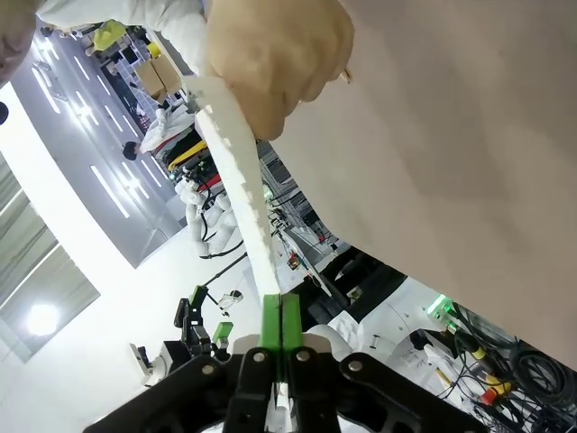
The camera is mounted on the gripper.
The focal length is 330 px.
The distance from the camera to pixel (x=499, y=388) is 0.703 meters.
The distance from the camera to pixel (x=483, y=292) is 0.333 meters.
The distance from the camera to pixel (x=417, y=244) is 0.426 meters.
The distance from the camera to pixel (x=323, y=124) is 0.441 meters.
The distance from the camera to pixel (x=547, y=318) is 0.238 meters.
